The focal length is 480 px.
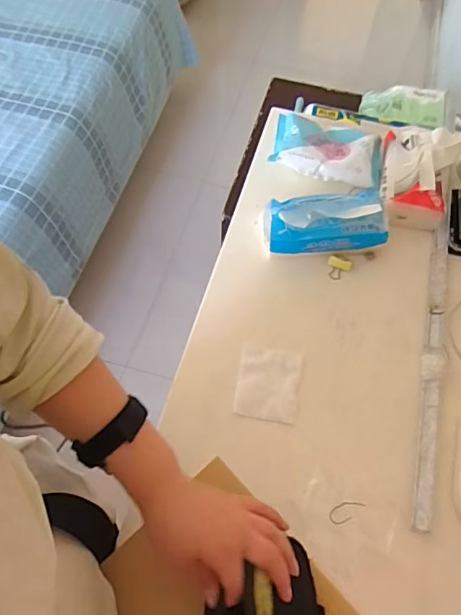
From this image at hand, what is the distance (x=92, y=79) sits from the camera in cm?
130.7

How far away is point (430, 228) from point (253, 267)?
0.267m

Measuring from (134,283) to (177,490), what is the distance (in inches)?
57.32

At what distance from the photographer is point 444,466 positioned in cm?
54.1

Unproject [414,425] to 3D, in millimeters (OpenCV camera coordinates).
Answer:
(218, 140, 566)

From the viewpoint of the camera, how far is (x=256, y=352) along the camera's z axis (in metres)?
0.613

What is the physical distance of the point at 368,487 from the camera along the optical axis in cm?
53.2

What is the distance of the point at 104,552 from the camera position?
49.0 centimetres

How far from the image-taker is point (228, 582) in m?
0.415

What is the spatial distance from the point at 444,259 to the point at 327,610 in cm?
47.6

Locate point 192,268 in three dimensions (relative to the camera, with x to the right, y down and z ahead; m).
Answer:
(-0.142, -0.144, 1.778)

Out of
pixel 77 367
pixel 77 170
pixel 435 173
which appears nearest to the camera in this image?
pixel 77 367

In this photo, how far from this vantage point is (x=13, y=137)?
3.836ft

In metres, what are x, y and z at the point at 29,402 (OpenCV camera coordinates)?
(-0.164, 0.078, 0.389)

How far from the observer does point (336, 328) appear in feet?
2.086

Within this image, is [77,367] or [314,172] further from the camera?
[314,172]

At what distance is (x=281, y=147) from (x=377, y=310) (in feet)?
0.978

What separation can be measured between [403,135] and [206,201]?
105.0cm

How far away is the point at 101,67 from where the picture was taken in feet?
4.410

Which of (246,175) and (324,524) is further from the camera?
(246,175)

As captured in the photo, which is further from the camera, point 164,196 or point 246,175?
point 164,196

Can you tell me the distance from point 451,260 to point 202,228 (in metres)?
1.155

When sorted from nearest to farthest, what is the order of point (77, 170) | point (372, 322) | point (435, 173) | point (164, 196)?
point (372, 322)
point (435, 173)
point (77, 170)
point (164, 196)
